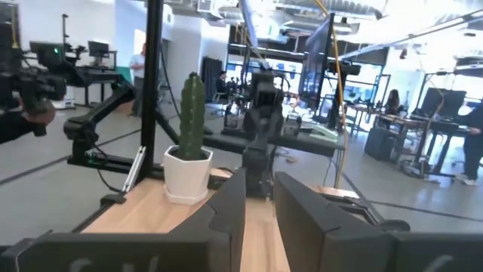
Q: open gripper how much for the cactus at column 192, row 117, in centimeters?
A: 6.3 centimeters
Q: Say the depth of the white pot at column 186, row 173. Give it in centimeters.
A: 66.2 centimeters
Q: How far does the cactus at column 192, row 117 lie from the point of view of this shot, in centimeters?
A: 65.6 centimeters
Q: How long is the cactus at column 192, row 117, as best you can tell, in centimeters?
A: 23.6 centimeters
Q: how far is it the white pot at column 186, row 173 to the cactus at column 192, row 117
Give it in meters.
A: 0.151 meters
